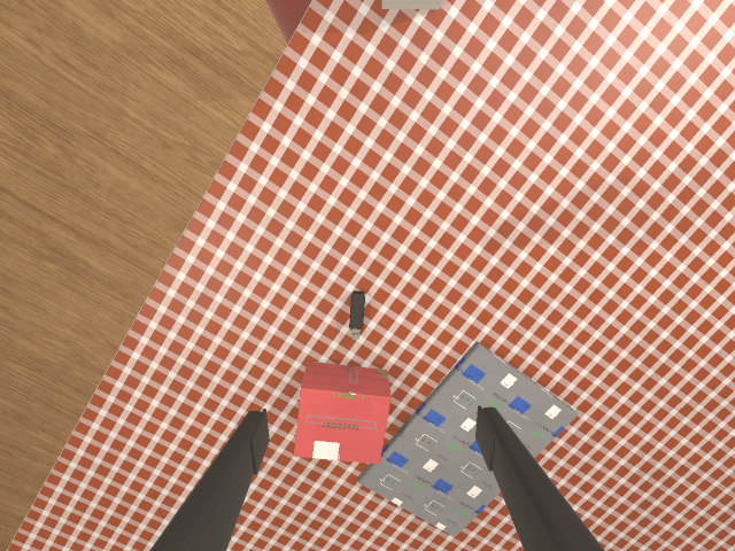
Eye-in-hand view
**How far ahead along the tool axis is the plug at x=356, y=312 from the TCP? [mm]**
It's 200 millimeters.

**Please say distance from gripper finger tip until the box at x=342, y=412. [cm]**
About 19.9 centimeters from the box at x=342, y=412.

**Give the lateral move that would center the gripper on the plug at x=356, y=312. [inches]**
Looks like 0.5 inches to the left.

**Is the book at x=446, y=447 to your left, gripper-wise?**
No

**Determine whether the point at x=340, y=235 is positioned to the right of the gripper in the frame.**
No

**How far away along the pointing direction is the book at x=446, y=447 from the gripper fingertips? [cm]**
Looks like 20.5 centimeters.

